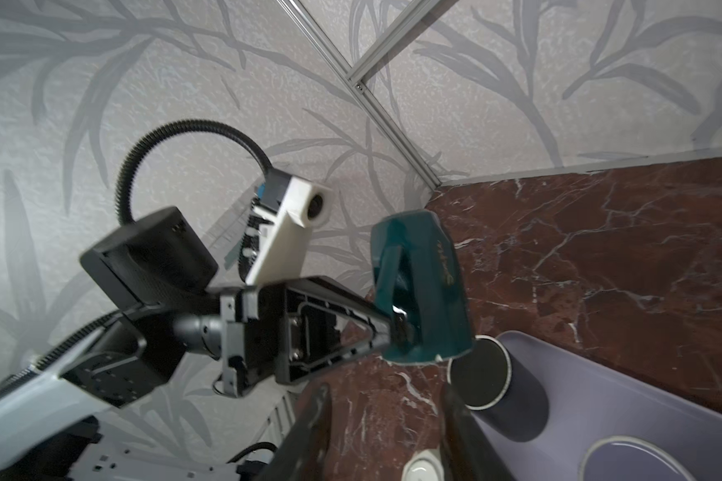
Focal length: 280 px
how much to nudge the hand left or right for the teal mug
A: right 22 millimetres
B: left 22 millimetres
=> A
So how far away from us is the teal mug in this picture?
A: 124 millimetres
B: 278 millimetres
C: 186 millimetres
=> C
